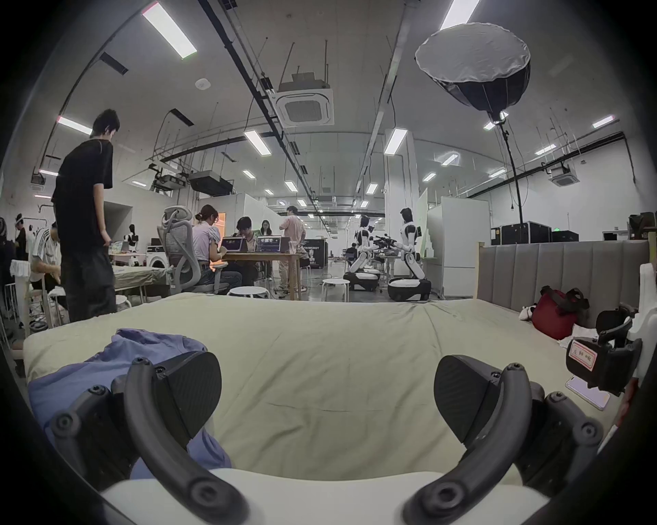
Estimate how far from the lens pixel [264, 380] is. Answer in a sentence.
The picture puts pixel [264, 380] at a depth of 0.35 meters.
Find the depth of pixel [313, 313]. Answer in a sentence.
Pixel [313, 313] sits 0.86 meters from the camera.
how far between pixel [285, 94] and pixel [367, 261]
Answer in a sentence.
From pixel [285, 94] to pixel [367, 261] it is 3.53 meters.
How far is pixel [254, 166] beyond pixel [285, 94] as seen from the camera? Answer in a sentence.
Measured from the camera, pixel [254, 166] sits behind pixel [285, 94] by 4.62 meters.
